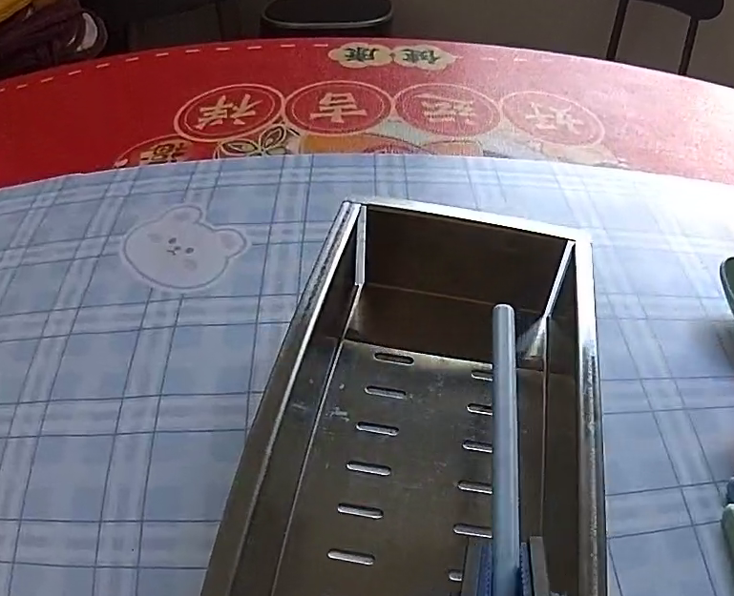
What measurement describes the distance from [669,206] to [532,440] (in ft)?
0.656

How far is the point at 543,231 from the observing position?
0.217m

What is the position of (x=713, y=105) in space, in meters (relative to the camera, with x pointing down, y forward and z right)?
(-0.188, 0.444, 0.296)

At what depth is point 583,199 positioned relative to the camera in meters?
0.308

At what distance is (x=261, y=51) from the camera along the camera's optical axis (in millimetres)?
454

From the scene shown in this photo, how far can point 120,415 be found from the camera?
205 millimetres

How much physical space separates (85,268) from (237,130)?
137 mm

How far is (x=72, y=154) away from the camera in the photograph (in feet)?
1.133

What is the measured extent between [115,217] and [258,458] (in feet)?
0.649

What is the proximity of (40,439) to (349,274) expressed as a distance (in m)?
0.137

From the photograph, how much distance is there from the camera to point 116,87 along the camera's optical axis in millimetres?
416

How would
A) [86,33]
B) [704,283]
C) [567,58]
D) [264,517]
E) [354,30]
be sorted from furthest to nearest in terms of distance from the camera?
[354,30] > [86,33] > [567,58] > [704,283] > [264,517]

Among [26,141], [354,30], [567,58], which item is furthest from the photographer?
[354,30]

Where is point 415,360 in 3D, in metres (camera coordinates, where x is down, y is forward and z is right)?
(0.024, 0.222, 0.018)

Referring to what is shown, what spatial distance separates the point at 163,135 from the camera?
353mm

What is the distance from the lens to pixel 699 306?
0.249m

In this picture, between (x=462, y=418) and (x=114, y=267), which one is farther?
(x=114, y=267)

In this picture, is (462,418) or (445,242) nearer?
(462,418)

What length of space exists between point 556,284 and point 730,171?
0.242 m

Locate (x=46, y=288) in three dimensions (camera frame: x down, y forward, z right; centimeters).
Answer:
(-1.1, 25.5, -15.7)

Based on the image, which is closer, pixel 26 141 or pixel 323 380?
pixel 323 380

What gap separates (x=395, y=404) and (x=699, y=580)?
123 mm

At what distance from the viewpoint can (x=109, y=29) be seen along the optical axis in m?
0.759
